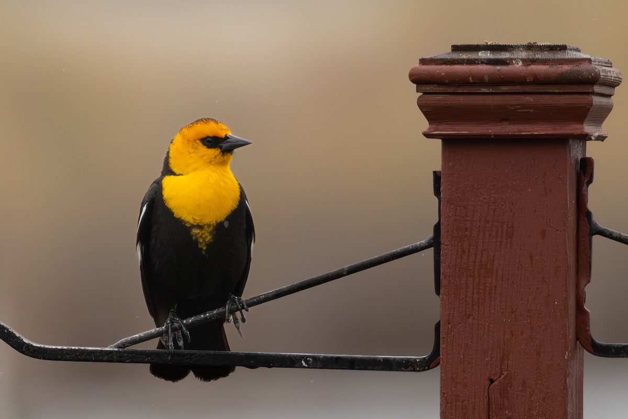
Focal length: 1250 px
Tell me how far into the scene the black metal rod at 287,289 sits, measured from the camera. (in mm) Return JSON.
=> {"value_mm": 965}
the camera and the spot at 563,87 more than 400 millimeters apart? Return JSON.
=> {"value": true}
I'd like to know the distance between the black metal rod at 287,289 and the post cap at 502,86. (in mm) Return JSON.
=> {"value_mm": 226}
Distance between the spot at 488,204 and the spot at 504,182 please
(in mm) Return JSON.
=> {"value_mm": 20}
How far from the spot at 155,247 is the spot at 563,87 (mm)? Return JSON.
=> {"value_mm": 663}
